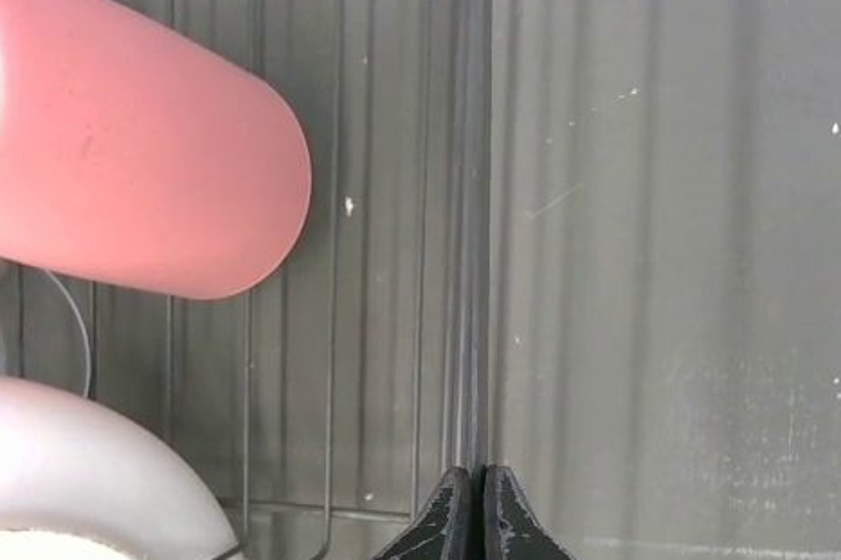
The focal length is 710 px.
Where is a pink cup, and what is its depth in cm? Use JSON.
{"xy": [98, 148], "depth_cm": 15.2}
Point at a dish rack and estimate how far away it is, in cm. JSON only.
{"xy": [319, 391], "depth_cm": 26.3}
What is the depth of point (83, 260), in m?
0.173
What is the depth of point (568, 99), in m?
0.244
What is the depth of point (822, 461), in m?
0.241
